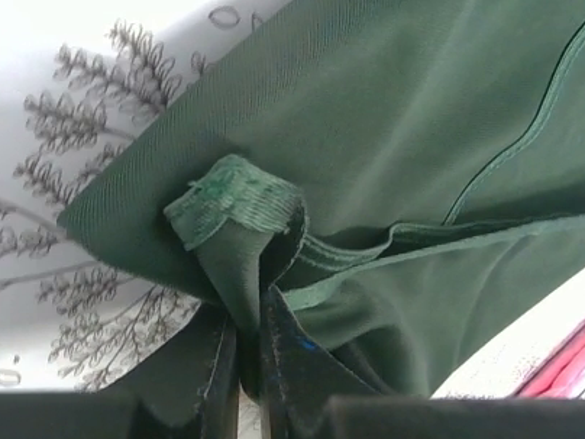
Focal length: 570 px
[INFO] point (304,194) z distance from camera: 14 centimetres
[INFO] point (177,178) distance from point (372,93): 5 centimetres
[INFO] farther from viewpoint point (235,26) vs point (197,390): Point (235,26)
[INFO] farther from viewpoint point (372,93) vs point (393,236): Point (393,236)
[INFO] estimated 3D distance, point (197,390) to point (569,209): 23 centimetres
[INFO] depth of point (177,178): 12 centimetres
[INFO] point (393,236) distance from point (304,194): 5 centimetres
